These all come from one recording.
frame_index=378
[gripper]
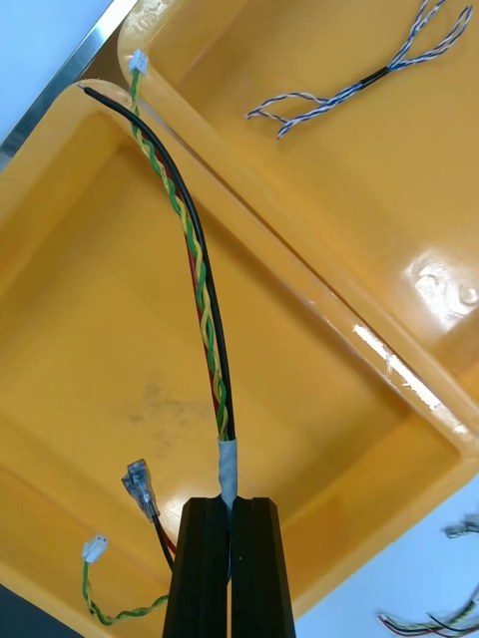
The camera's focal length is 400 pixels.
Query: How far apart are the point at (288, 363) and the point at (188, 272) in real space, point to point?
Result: Straight line: 10.5 cm.
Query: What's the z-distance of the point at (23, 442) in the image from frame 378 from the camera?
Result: It's about 32.2 cm away.
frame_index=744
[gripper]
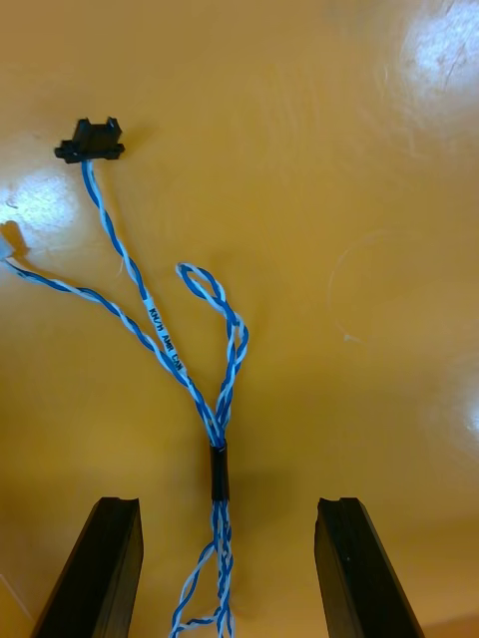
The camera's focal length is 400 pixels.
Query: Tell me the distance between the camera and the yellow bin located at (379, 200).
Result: It's 9.8 cm away.
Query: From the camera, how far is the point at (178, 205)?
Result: Depth: 9.8 cm.
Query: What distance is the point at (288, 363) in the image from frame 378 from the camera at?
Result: The camera is 30.9 cm from the point at (288, 363) in the image from frame 378.
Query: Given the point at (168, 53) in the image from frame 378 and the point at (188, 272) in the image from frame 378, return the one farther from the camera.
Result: The point at (188, 272) in the image from frame 378, by depth.
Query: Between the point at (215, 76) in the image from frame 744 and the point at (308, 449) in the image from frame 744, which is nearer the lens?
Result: the point at (215, 76) in the image from frame 744
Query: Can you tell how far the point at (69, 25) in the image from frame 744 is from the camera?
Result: Its depth is about 8.6 cm.
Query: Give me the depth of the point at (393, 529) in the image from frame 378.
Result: Somewhere near 27.1 cm.
